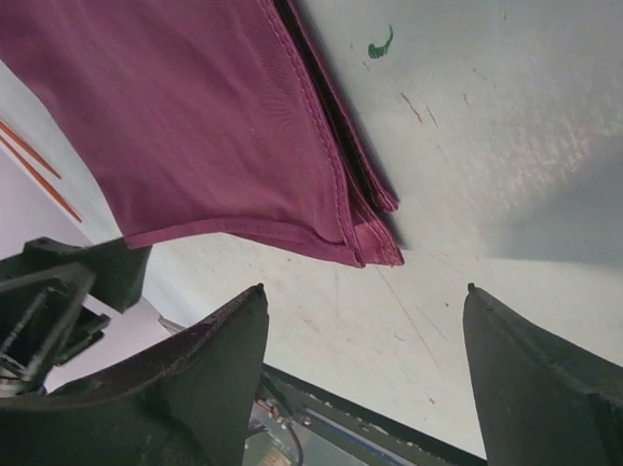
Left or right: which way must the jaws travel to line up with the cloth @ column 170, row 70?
left
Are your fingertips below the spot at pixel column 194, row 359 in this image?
no
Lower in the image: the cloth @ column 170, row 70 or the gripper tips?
the gripper tips
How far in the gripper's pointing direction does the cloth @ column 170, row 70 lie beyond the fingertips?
9.6 centimetres
